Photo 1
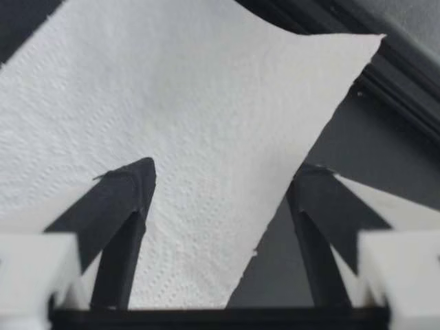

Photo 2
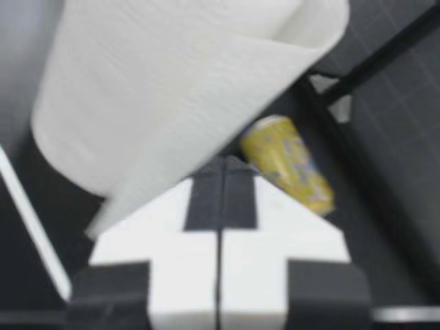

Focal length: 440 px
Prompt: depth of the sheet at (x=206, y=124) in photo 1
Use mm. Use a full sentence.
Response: The z-distance from the camera to the sheet at (x=206, y=124) in photo 1 is 212 mm.

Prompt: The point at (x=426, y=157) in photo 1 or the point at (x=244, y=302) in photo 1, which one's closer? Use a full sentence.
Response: Depth-wise, of the point at (x=244, y=302) in photo 1 and the point at (x=426, y=157) in photo 1, the nearer is the point at (x=244, y=302) in photo 1.

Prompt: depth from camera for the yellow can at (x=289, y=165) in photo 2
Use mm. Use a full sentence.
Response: Looking through the camera, the yellow can at (x=289, y=165) in photo 2 is about 482 mm away.

